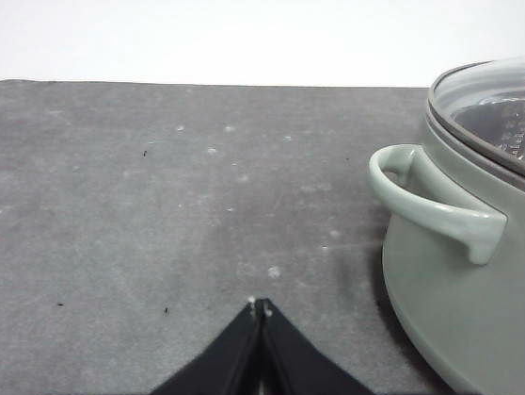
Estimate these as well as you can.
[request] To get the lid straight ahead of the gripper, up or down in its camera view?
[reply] up
